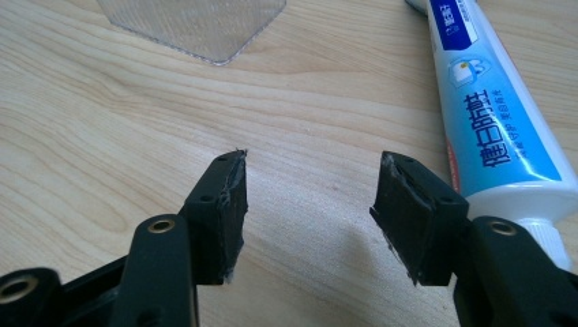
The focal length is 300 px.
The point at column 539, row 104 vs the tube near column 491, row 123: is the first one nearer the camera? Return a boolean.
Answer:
false
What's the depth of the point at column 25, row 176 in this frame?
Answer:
13.8 cm
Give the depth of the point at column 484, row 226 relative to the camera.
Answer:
6.7 cm
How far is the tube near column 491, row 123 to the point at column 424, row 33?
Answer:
11.0 cm
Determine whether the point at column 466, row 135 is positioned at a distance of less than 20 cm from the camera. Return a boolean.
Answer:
true
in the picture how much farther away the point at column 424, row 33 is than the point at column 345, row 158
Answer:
4.9 cm
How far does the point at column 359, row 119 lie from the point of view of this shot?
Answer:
15.3 cm
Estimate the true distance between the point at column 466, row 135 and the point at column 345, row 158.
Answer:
5.1 cm
